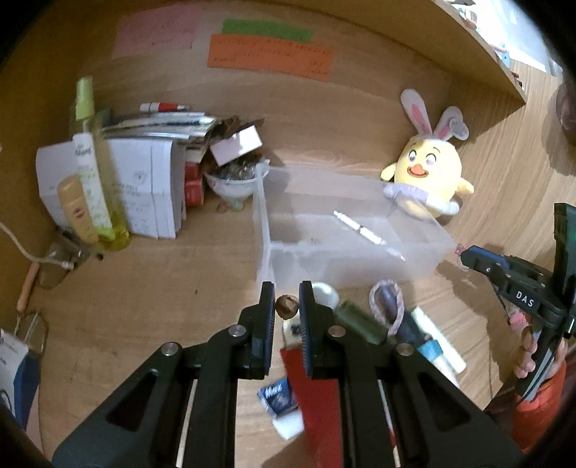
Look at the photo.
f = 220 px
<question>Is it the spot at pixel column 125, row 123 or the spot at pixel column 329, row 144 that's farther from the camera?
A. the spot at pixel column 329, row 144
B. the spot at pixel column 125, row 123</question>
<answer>A</answer>
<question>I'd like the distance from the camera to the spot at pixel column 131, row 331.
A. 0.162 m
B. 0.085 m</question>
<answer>A</answer>
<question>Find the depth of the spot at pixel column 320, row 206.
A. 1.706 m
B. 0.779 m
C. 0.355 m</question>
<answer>C</answer>
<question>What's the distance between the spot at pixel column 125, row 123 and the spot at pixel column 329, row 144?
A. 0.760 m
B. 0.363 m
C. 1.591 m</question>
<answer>B</answer>
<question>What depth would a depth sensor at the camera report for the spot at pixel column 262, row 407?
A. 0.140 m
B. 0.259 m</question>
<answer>A</answer>
